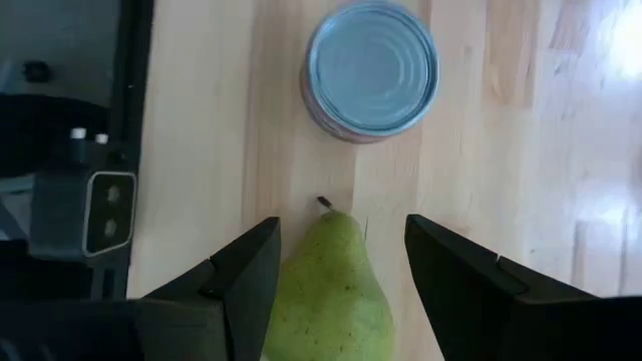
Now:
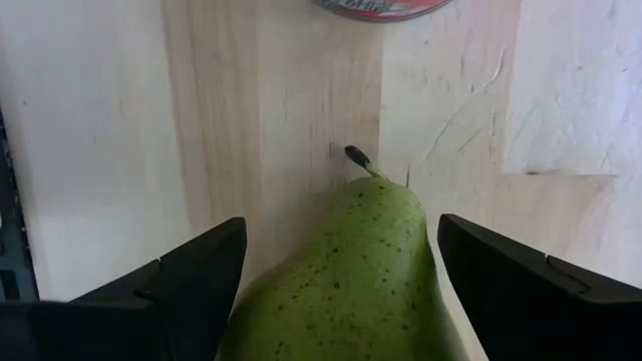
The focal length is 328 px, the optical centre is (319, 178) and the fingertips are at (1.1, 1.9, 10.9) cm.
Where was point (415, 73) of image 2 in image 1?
[371, 170]
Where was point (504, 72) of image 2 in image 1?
[414, 174]
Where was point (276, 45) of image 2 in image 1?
[303, 150]
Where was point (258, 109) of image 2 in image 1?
[289, 182]
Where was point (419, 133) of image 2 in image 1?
[373, 200]
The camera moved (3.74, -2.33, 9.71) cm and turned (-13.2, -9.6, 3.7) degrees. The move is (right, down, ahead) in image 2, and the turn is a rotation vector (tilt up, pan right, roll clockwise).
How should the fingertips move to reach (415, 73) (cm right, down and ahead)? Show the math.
In image 1: (371, 170)
Lens distortion: small
Without the rotation = (371, 170) rotated by (13.2, 9.6, -3.7) degrees = (429, 85)
Disparity in x = 429 − 415 = 14 px
Pixels from centre = 429 − 319 = 110 px
Depth = (focal length × move right − pixels from centre × move ahead) ÷ disparity = (328 × 3.74 − 110 × 9.71) ÷ 14 = (1226.72 − 1068.1) ÷ 14 = 158.62 ÷ 14 = 11.3 cm
Right of the camera = (x − centre x) × depth ÷ focal length = (415 − 319) × 11.3 ÷ 328 = 3.3 cm
Down from the camera = (y − centre y) × depth ÷ focal length = (73 − 178) × 11.3 ÷ 328 = -3.6 cm
From the fingertips = (right, down, depth) − fingertips = (3.3, -3.6, 11.3) − (1.1, 1.9, 10.9) = (2.2, -5.5, 0.4) cm
Between the fingers? no
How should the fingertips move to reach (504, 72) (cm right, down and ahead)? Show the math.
In image 1: (414, 174)
Lens distortion: small, but the point shifts too little to triangulate reliably
Depth by eye ≈ 11.4 cm
Right of the camera = (x − centre x) × depth ÷ focal length = (504 − 319) × 11.4 ÷ 328 = 6.4 cm
Down from the camera = (y − centre y) × depth ÷ focal length = (72 − 178) × 11.4 ÷ 328 = -3.7 cm
From the fingertips = (right, down, depth) − fingertips = (6.4, -3.7, 11.4) − (1.1, 1.9, 10.9) = (5.3, -5.6, 0.5) cm
Between the fingers? no
